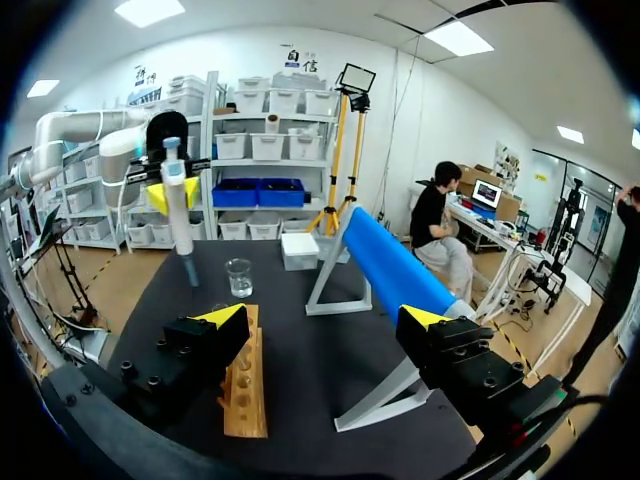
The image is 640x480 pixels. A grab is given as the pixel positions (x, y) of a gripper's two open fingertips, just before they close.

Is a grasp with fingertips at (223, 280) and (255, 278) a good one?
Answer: Yes

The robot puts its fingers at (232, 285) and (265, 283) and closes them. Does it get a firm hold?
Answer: No

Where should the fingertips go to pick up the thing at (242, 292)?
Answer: [[223, 277], [255, 273]]

